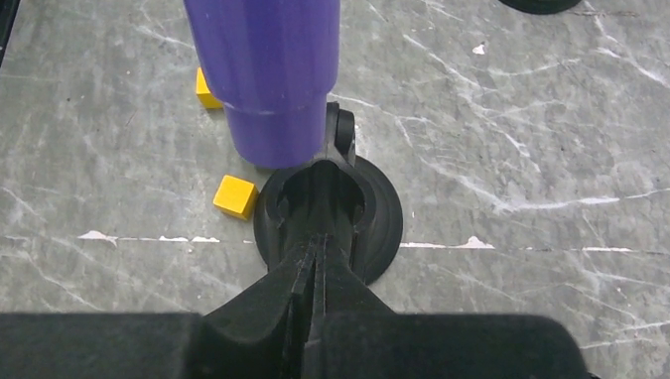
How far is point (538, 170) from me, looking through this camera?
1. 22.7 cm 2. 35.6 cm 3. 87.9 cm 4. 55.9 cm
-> 2.
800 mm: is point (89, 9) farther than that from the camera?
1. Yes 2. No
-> 2.
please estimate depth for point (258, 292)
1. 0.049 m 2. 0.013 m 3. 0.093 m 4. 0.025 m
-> 3.
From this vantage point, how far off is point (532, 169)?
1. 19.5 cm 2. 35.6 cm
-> 2.
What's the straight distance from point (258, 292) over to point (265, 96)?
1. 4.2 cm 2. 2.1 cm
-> 1.
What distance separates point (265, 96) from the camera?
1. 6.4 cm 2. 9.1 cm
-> 2.
